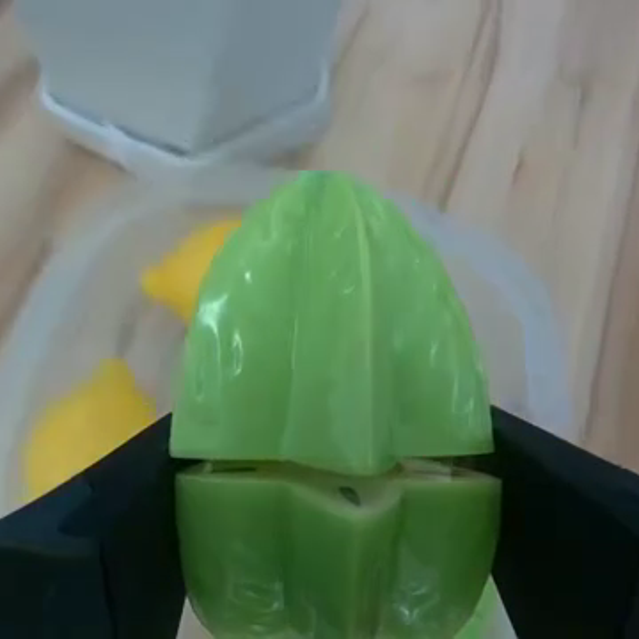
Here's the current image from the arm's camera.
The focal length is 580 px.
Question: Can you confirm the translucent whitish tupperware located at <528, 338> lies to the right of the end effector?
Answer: yep

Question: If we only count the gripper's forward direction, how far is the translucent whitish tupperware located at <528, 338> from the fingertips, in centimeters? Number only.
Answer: 7.7

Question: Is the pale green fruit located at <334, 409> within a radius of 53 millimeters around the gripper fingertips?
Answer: yep

